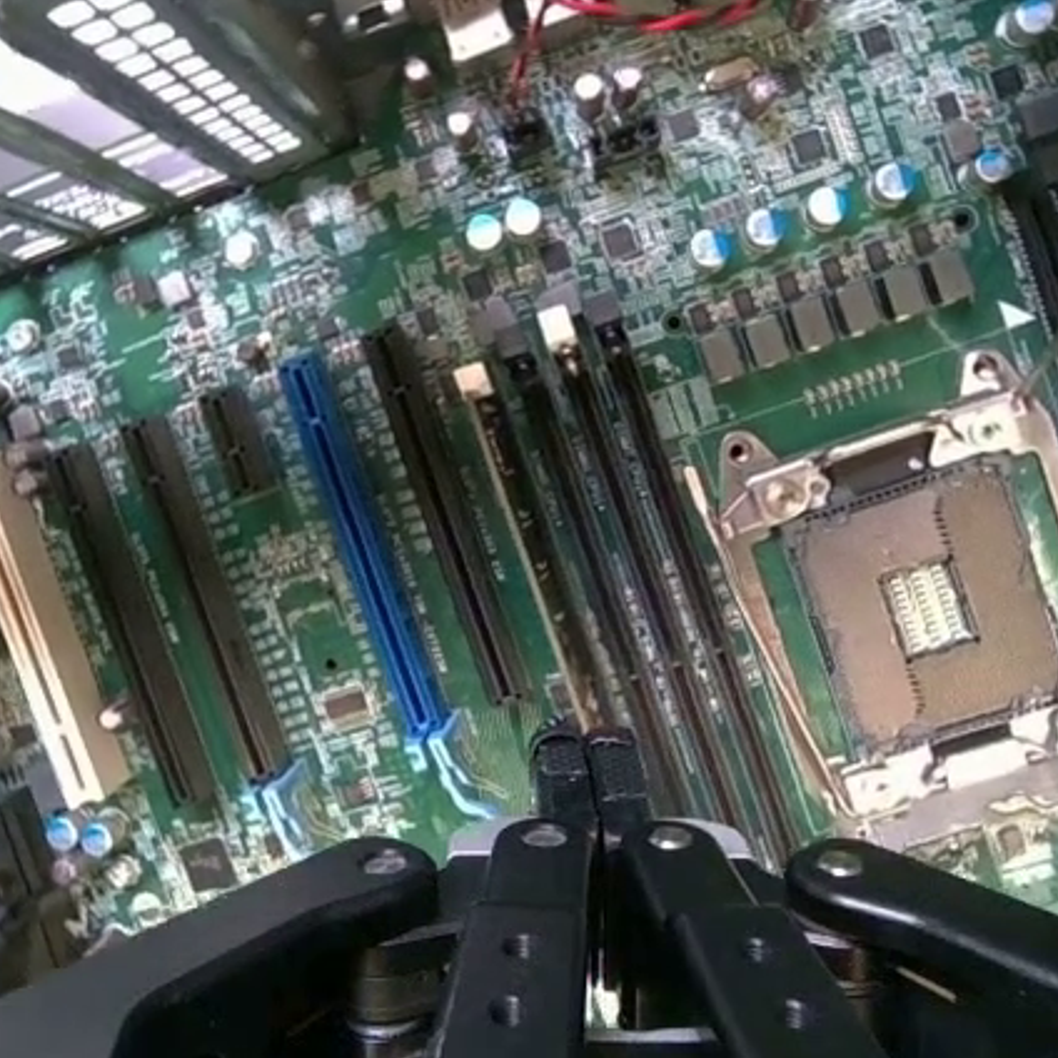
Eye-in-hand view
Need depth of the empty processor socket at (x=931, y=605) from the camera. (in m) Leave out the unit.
0.219
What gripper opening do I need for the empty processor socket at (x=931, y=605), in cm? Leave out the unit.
4.9
